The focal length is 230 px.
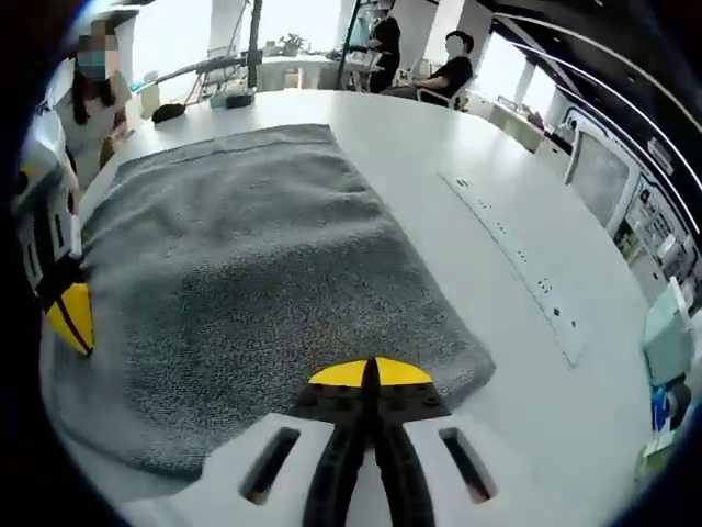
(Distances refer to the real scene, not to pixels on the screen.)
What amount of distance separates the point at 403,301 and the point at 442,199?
0.146 meters

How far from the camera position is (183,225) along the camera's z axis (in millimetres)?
148

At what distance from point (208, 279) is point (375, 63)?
7.924 feet

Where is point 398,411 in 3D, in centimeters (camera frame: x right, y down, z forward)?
(1.1, 4.9, 6.1)

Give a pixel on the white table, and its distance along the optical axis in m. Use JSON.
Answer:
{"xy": [439, 166], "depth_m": 0.298}

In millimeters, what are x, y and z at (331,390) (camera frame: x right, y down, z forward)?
(-12, 50, 75)

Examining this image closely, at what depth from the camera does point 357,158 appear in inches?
10.27

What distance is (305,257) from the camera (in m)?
0.153

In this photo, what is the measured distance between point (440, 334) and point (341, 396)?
8.6 cm

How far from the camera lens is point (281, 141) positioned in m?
0.260

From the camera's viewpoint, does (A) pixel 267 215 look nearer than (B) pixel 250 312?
No

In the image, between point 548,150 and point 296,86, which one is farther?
point 296,86

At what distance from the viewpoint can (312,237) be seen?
16.5 centimetres

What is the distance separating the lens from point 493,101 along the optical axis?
218.1 cm

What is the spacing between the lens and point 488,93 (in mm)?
3455

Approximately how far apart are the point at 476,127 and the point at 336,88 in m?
1.573

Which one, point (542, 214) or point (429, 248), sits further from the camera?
point (542, 214)

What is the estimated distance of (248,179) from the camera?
19.7 centimetres
